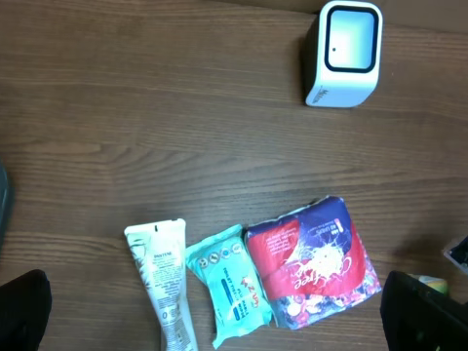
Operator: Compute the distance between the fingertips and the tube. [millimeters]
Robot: 289
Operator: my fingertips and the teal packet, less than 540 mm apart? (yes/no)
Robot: yes
